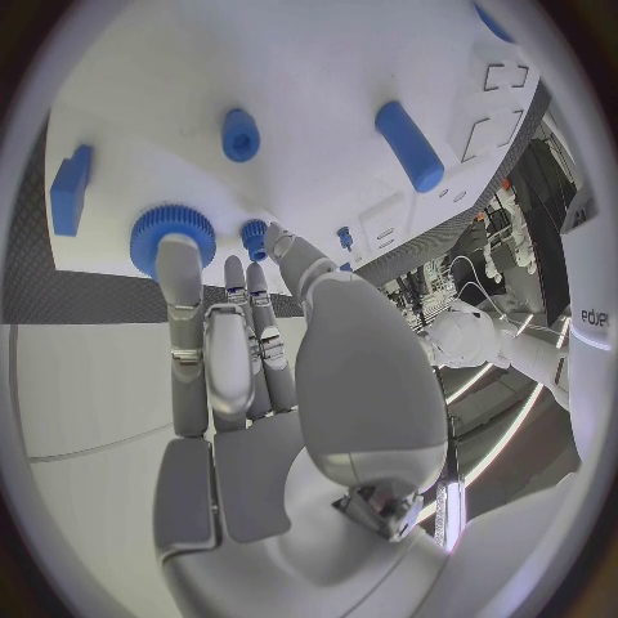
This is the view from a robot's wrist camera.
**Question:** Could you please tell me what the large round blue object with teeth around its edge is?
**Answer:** A blue gear

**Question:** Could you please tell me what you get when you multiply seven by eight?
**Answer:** Seven multiplied by eight is fifty-six.

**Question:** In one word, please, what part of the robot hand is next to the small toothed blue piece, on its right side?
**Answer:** Thumb

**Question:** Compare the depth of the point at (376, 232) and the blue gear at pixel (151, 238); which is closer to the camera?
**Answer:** The blue gear at pixel (151, 238).

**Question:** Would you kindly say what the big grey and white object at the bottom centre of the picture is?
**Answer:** It is a robotic hand with jointed fingers.

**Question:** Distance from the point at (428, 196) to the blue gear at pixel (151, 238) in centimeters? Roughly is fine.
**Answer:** 25 cm.

